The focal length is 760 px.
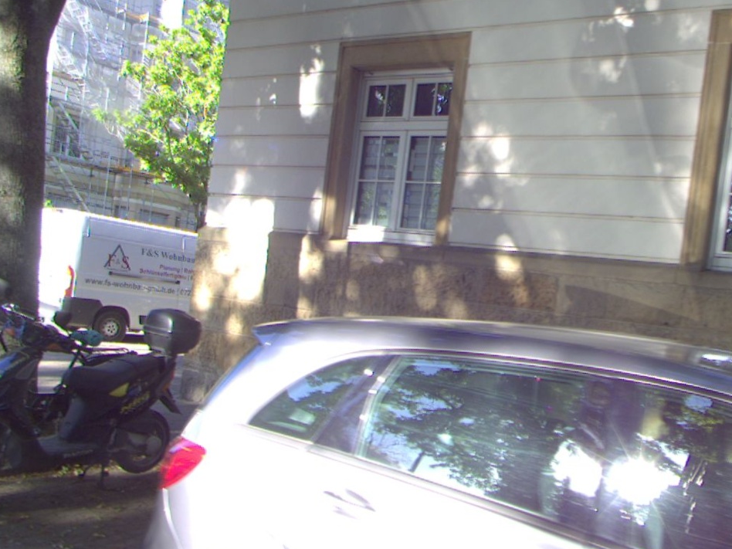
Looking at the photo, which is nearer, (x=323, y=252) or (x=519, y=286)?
(x=519, y=286)

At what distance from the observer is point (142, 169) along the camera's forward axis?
99.7 ft

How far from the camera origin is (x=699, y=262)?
230 inches

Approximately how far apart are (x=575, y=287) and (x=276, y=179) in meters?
3.75

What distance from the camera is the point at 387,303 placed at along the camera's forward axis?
7552 mm

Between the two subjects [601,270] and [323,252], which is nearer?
[601,270]

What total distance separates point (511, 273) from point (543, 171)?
91 centimetres

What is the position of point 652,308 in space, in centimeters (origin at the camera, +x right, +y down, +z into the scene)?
(231, 26, 595)

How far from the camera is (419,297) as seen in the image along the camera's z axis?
7316mm

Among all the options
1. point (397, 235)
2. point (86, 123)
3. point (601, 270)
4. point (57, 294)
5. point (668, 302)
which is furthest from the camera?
point (86, 123)

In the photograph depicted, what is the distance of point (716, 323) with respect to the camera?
18.5ft

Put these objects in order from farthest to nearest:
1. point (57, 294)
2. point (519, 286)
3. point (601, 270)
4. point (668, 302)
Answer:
1. point (57, 294)
2. point (519, 286)
3. point (601, 270)
4. point (668, 302)

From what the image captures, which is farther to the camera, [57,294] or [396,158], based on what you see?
[57,294]

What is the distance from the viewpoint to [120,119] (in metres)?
28.4

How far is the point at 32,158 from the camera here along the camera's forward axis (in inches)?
255

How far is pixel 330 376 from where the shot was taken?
8.63 ft

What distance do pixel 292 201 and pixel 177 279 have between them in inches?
352

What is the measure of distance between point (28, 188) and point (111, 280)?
9.65 metres

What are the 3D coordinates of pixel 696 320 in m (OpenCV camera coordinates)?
(2.60, 0.35, 5.76)

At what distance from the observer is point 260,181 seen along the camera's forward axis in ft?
28.8

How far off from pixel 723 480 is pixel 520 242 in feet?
13.3

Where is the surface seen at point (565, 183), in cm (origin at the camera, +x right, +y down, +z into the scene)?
(174, -76, 655)

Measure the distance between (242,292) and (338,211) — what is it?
1.49 m
